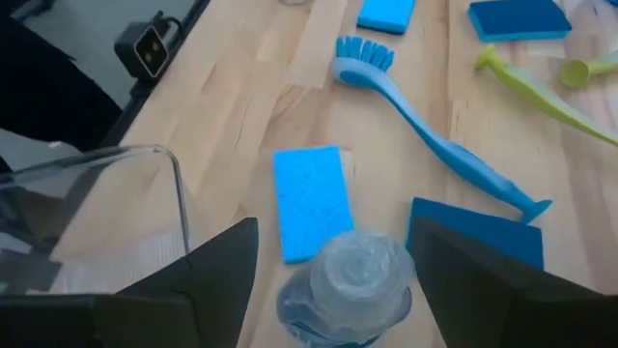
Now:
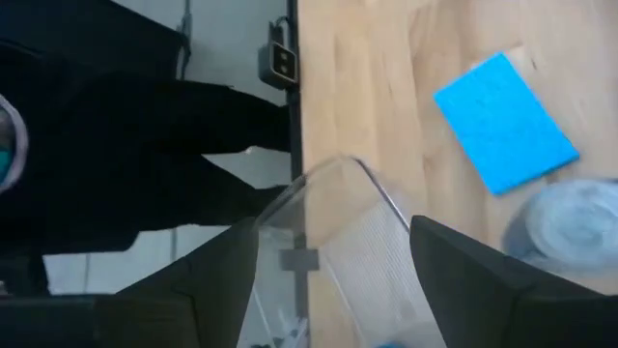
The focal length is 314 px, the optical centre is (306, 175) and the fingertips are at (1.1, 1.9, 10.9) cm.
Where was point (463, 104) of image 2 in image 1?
[292, 171]
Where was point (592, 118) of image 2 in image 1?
[376, 226]
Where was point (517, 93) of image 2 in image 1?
[334, 181]
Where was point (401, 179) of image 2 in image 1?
[208, 215]
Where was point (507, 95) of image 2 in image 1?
[328, 179]
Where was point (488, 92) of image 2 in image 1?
[315, 170]
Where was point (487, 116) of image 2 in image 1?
[308, 188]
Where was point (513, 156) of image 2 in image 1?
[313, 230]
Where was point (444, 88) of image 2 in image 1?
[284, 151]
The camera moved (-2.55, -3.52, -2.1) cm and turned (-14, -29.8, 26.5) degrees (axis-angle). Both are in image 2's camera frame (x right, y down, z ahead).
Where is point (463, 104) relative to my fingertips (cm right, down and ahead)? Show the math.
Same point in image 1: (292, 171)
Lens distortion: small
Without the rotation = (292, 171) rotated by (14, 29.8, -26.5) degrees = (444, 54)
Parallax in y = 54 − 104 = -50 px
Pixels from centre = 54 − 175 = -121 px
Depth = (focal length × move down − pixels from centre × move ahead) / parallax = (314 × (-3.52) − (-121) × (-2.1)) / (-50) = (-1105.28 − 254.1) / (-50) = -1359.38 / (-50) = 27.2 cm
Right of the camera = (x − centre x) × depth / focal length = (463 − 306) × 27.2 / 314 = 13.6 cm
Down from the camera = (y − centre y) × depth / focal length = (104 − 175) × 27.2 / 314 = -6.2 cm
From the fingertips = (right, down, depth) − fingertips = (13.6, -6.2, 27.2) − (1.1, 1.9, 10.9) = (12.5, -8.1, 16.3) cm
Between the fingers? no
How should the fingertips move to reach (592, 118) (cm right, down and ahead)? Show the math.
Same point in image 1: (376, 226)
Lens distortion: small
Without the rotation = (376, 226) rotated by (14, 29.8, -26.5) degrees = (589, 58)
Parallax in y = 58 − 118 = -60 px
Pixels from centre = 58 − 175 = -117 px
Depth = (focal length × move down − pixels from centre × move ahead) / parallax = (314 × (-3.52) − (-117) × (-2.1)) / (-60) = (-1105.28 − 245.7) / (-60) = -1350.98 / (-60) = 22.5 cm
Right of the camera ≈ 20.8 cm
Down from the camera ≈ -4.2 cm
From the fingertips = (right, down, depth) − fingertips = (20.8, -4.2, 22.5) − (1.1, 1.9, 10.9) = (19.7, -6.1, 11.6) cm
Between the fingers? no
